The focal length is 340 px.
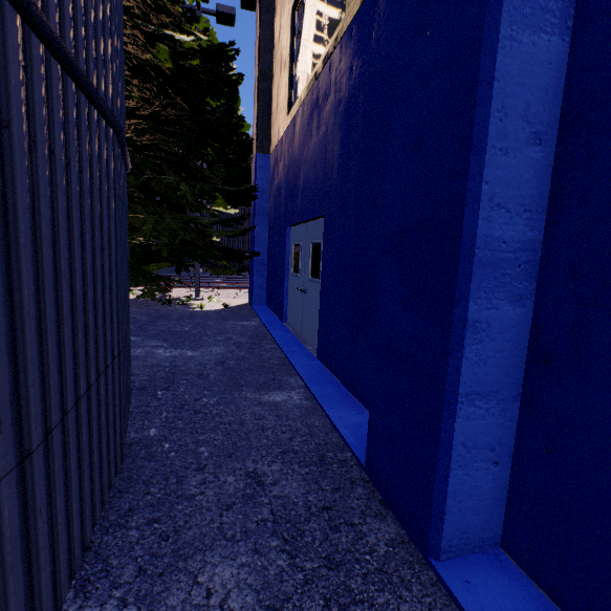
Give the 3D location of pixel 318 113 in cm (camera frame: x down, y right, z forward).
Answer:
(-346, 23, 599)

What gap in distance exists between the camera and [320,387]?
15.4 ft

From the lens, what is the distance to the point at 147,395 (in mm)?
4267

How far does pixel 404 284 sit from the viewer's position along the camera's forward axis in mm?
2368

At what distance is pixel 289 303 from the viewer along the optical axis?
858 cm

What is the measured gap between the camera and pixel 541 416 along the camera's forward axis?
75.5 inches

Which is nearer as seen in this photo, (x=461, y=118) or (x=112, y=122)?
(x=461, y=118)

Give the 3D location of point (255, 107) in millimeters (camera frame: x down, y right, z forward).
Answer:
(-6578, -1664, 10991)

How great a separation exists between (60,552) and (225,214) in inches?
689

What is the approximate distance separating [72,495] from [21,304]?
3.91 ft

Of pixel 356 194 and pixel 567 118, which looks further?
pixel 356 194

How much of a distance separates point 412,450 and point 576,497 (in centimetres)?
86

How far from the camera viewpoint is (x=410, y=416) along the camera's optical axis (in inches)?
90.3

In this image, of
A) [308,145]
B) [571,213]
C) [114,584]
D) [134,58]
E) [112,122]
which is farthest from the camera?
[134,58]

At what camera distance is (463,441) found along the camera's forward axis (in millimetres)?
1981

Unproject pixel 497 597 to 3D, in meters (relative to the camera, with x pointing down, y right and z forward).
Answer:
(1.60, 1.05, 1.88)

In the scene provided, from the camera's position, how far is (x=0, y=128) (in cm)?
119

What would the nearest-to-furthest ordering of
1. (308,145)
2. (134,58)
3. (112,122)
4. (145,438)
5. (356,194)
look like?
1. (112,122)
2. (145,438)
3. (356,194)
4. (308,145)
5. (134,58)

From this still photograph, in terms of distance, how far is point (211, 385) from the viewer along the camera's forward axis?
15.4 ft

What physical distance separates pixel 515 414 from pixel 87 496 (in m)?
2.68

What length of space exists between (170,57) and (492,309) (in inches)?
308

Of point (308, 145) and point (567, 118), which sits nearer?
point (567, 118)

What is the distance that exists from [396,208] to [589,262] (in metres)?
1.20
